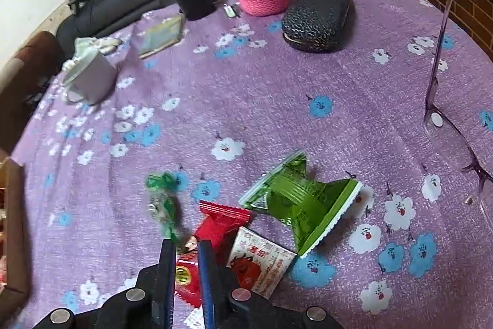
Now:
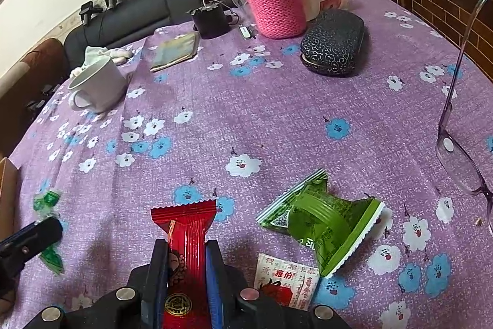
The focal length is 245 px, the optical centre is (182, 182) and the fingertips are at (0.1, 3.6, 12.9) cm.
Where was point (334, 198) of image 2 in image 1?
[309, 180]
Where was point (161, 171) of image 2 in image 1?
[153, 158]
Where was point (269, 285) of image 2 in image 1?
[242, 259]
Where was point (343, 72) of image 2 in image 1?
[326, 47]
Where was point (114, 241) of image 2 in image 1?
[113, 228]
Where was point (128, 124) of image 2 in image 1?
[120, 114]
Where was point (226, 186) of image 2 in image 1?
[212, 170]
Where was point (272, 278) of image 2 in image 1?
[246, 253]
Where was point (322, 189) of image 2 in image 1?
[301, 170]
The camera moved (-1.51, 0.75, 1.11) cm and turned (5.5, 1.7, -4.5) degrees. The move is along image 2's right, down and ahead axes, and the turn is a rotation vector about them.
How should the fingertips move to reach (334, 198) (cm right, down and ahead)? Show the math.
In image 1: (309, 180)
Lens distortion: too large to triangulate
Depth ≈ 10.8 cm
Right of the camera ≈ 7.8 cm
Down from the camera ≈ 0.8 cm
Offset = (right, down, depth) - fingertips = (7.8, 0.8, 10.8) - (0.1, 3.6, 12.9) = (7.7, -2.8, -2.1) cm
If I closed now, would that point be between the fingertips? no
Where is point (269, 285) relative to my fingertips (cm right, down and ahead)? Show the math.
In image 1: (242, 259)
Lens distortion: too large to triangulate
Depth ≈ 12.0 cm
Right of the camera ≈ 4.8 cm
Down from the camera ≈ 5.6 cm
Offset = (right, down, depth) - fingertips = (4.8, 5.6, 12.0) - (0.1, 3.6, 12.9) = (4.7, 2.0, -0.9) cm
If I closed now, would that point be between the fingertips? maybe
